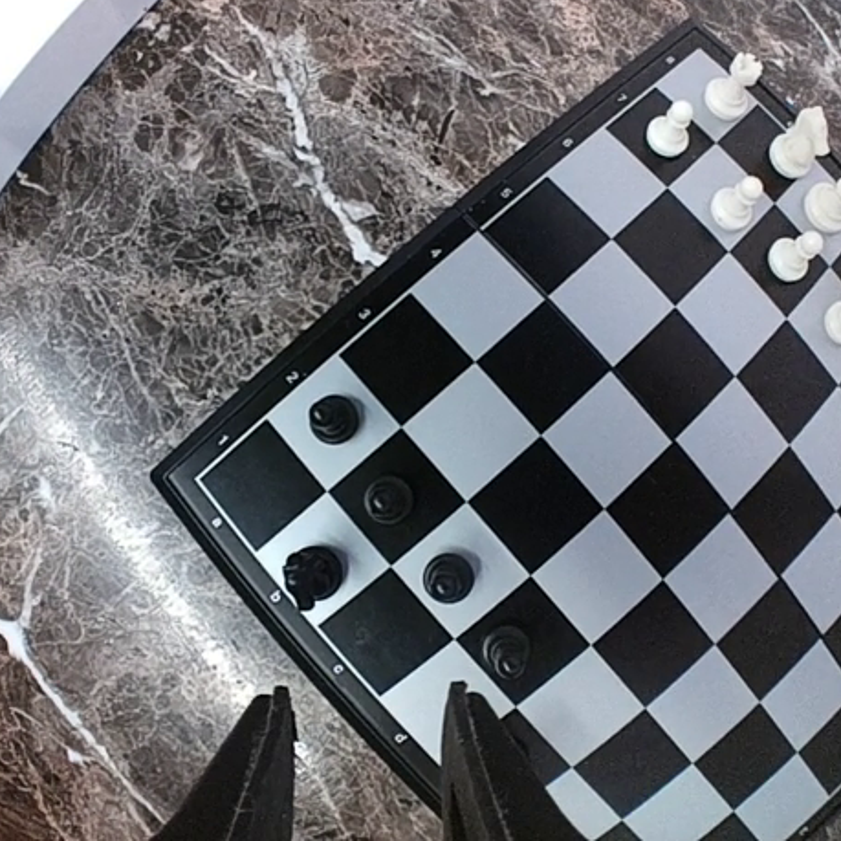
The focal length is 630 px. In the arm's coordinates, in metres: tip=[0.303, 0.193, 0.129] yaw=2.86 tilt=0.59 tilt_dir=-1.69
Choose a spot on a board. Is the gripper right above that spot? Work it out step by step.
Board: pixel (622, 418)
Where the gripper would land: (403, 607)
Offset right in the image ≈ 0.072 m
Offset up in the image ≈ 0.058 m
Image right, in the arm's axes = (cos(yaw), sin(yaw)) = (cos(2.86), sin(2.86)) = (-0.961, 0.278)
Image up, in the arm's axes = (-sin(yaw), cos(yaw)) = (-0.278, -0.961)
Move = offset right × image right + offset up × image up = 0.072 × (-0.961, 0.278) + 0.058 × (-0.278, -0.961) = (-0.085, -0.036) m
Target = tip + move = (0.303, 0.193) + (-0.085, -0.036) = (0.218, 0.157) m
Length of the move = √((-0.085)² + (-0.036)²) = 0.092 m
Lined up (within 0.02 m)? 0.092 ≥ 0.02, so no
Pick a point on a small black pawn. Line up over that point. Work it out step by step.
Small black pawn: pixel (449, 576)
Where the gripper would land: (403, 607)
Offset right in the image ≈ 0.015 m
Offset up in the image ≈ 0.010 m
Image right, in the arm's axes = (cos(yaw), sin(yaw)) = (cos(2.86), sin(2.86)) = (-0.961, 0.278)
Image up, in the arm's axes = (-sin(yaw), cos(yaw)) = (-0.278, -0.961)
Move = offset right × image right + offset up × image up = 0.015 × (-0.961, 0.278) + 0.010 × (-0.278, -0.961) = (-0.017, -0.005) m
Target = tip + move = (0.303, 0.193) + (-0.017, -0.005) = (0.286, 0.188) m
Length of the move = √((-0.017)² + (-0.005)²) = 0.018 m
Already lined up (within 0.02 m)? 0.018 < 0.02, so yes
